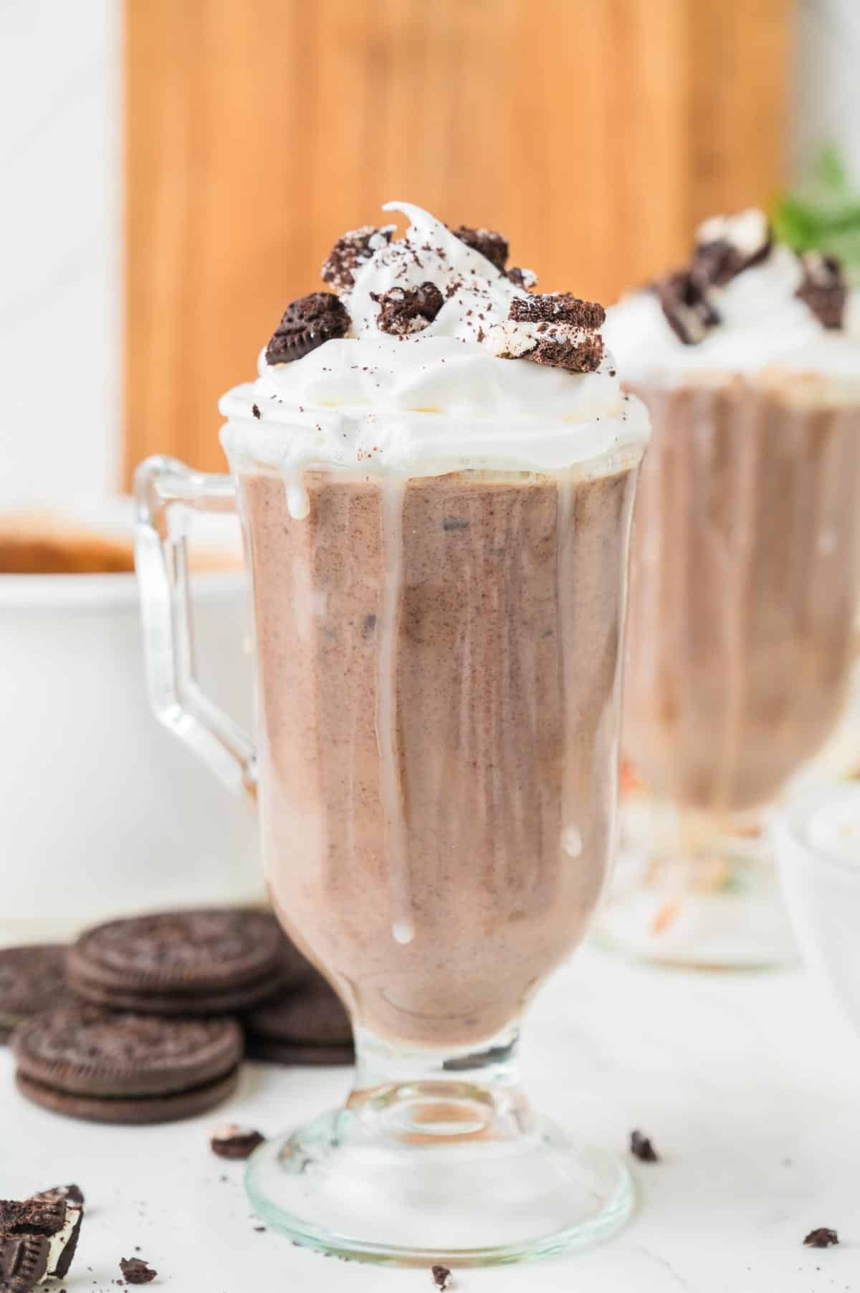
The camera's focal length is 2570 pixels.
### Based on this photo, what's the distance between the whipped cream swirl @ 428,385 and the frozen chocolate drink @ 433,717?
~5.8 centimeters.

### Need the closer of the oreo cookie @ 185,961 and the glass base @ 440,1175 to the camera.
The glass base.

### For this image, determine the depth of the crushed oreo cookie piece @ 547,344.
~43.6 centimeters.

